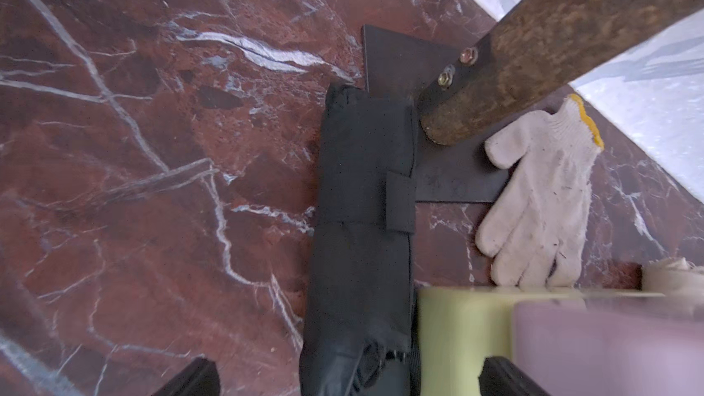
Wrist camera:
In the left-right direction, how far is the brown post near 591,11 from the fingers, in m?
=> Right by 0.11 metres
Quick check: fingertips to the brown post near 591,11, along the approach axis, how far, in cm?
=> 9 centimetres
